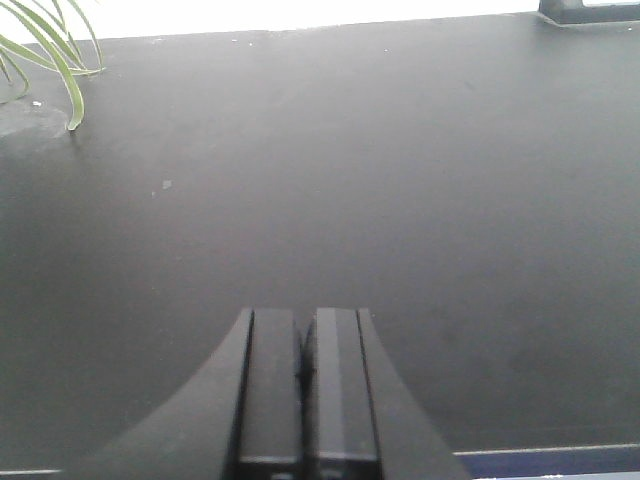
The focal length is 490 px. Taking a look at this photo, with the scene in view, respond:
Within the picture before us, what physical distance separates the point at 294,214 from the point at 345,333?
0.281 m

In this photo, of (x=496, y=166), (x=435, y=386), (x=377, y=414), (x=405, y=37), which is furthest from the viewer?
(x=405, y=37)

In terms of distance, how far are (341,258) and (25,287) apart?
0.723 feet

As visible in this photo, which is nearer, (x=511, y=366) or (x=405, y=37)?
(x=511, y=366)

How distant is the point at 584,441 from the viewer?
0.235 m

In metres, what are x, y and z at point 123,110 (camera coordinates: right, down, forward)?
(-0.217, -0.126, 0.584)

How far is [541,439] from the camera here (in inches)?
9.28

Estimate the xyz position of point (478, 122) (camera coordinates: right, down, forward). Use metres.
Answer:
(0.169, -0.094, 0.492)

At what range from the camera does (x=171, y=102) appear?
0.597 m

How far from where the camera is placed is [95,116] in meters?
0.575

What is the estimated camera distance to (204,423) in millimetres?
74

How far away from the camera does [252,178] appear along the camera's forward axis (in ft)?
1.433

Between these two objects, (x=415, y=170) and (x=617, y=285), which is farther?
(x=415, y=170)

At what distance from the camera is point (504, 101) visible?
53.2 cm

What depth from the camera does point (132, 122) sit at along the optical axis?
55.2cm

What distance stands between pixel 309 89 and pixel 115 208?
298mm

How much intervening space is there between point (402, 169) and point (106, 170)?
27.3cm

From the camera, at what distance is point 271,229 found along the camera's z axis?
0.371 meters

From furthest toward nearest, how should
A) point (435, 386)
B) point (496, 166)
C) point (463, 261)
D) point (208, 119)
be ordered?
point (208, 119) > point (496, 166) > point (463, 261) > point (435, 386)

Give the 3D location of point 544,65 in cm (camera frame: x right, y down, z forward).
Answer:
(29.2, -18.8, 61.6)

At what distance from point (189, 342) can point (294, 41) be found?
60.2cm

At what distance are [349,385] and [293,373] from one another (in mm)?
11
